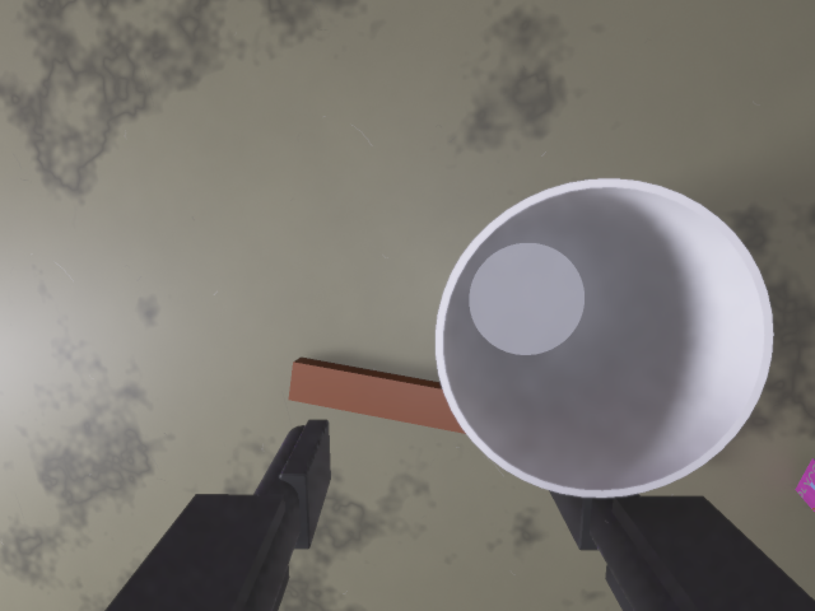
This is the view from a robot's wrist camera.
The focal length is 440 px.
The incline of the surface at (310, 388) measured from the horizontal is 0 deg.
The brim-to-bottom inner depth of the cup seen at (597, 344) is 9.8 centimeters.
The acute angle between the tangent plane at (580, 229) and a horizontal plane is 83 deg.
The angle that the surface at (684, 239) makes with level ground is 89 deg.
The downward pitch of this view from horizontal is 81 deg.
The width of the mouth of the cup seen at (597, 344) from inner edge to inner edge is 6.8 centimeters.
